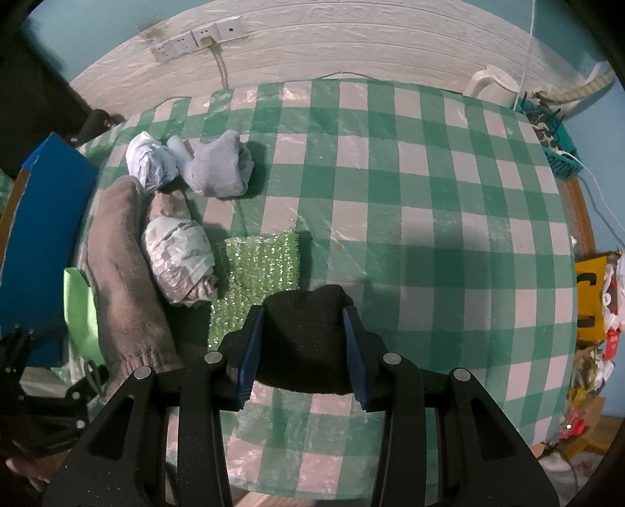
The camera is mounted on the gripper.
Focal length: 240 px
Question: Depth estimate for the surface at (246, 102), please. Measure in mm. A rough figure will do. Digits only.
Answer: 226

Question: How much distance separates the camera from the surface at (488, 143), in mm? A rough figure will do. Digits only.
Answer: 189

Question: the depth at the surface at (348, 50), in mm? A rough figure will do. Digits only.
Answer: 544

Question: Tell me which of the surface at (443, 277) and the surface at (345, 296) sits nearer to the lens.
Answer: surface at (345, 296)

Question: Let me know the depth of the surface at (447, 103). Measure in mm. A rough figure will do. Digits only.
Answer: 197

